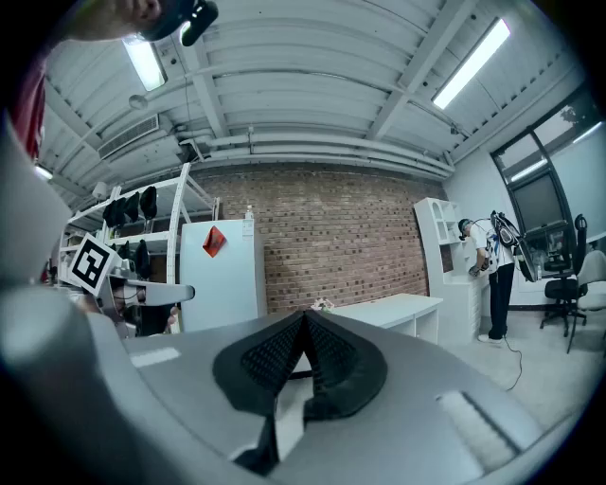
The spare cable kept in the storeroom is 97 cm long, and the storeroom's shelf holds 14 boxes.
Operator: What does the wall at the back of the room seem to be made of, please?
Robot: Brick
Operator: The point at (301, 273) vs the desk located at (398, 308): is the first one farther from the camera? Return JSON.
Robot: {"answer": true}
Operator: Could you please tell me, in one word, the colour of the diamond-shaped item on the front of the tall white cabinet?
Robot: Red
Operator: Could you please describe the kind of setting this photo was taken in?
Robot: It is an indoor room resembling a workshop or lab, with shelving and white furniture.
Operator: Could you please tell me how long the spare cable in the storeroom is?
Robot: 97 cm
